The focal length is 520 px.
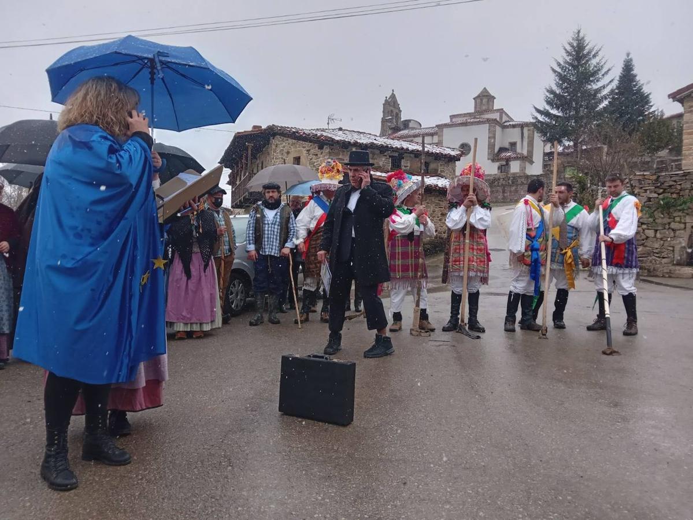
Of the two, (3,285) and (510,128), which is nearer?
(3,285)

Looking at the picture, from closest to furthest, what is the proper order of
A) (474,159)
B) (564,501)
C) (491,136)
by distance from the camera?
1. (564,501)
2. (474,159)
3. (491,136)

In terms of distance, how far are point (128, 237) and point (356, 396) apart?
7.13ft

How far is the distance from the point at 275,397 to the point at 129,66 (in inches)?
115

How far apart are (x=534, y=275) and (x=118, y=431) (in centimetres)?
503

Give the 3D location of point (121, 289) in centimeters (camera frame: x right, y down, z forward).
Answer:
(-114, 15, 263)

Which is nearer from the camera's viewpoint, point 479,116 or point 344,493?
point 344,493

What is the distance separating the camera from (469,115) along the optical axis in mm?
60500

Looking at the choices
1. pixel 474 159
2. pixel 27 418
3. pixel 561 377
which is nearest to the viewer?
pixel 27 418

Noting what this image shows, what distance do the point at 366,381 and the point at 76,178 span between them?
2814 mm

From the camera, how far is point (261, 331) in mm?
6699

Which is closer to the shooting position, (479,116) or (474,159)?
(474,159)

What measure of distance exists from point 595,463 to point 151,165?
116 inches

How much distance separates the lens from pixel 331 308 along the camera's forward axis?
5.27 m

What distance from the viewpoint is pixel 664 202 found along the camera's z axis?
545 inches

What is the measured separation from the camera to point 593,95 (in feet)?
141

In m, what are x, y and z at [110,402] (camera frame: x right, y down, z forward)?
(-1.41, 0.85, 3.12)

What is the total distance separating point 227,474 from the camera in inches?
108

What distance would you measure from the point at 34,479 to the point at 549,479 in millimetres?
2665

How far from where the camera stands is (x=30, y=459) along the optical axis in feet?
9.55

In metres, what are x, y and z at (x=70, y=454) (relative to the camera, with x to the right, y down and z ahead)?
(-1.56, 1.10, 2.95)

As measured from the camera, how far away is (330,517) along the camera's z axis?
2.37 metres

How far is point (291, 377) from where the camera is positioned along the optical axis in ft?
11.8
